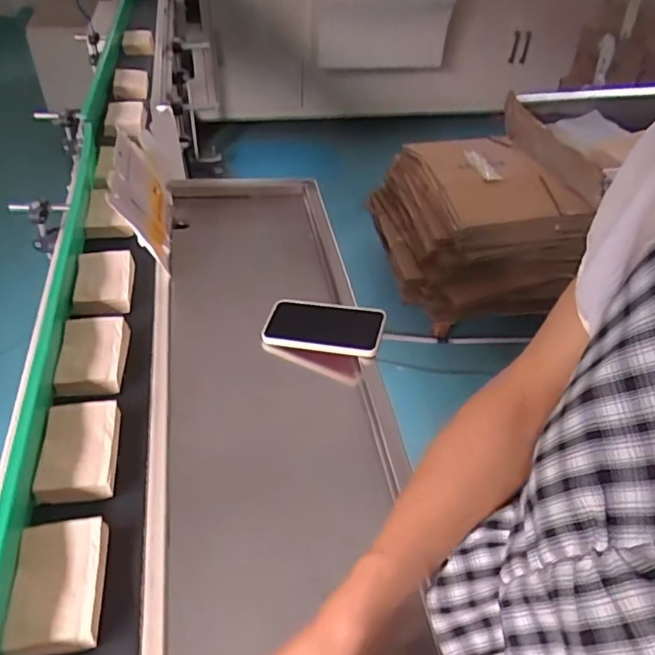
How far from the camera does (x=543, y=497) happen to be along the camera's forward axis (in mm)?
298

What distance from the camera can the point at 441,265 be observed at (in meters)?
1.749

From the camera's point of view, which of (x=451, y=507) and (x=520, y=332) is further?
(x=520, y=332)

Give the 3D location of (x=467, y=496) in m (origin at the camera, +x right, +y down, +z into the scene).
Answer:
(0.104, 0.126, 0.422)

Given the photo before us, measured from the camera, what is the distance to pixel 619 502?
26.2 centimetres

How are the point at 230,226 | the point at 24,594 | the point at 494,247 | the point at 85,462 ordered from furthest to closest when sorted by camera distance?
the point at 494,247
the point at 230,226
the point at 85,462
the point at 24,594

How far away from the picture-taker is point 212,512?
131.9 centimetres

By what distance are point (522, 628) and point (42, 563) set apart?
39.0 cm

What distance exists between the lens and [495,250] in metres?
1.772

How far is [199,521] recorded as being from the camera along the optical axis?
1.305 m

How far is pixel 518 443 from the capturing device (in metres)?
0.433

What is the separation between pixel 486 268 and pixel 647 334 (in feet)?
5.260

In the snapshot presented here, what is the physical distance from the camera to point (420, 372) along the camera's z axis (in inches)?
77.92

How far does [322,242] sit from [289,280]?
0.310 feet

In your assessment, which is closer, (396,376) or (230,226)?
(230,226)

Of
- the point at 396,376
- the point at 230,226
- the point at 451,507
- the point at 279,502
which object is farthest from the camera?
the point at 396,376

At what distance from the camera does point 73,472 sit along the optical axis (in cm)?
55.1

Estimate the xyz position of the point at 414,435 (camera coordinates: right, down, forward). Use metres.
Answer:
(0.314, 0.387, 2.039)

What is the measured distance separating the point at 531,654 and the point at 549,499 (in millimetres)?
103

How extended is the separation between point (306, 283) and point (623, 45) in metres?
2.108

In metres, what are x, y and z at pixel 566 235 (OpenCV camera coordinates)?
(0.788, -0.302, 1.866)

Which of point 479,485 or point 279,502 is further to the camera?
point 279,502

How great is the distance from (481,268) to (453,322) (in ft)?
0.806
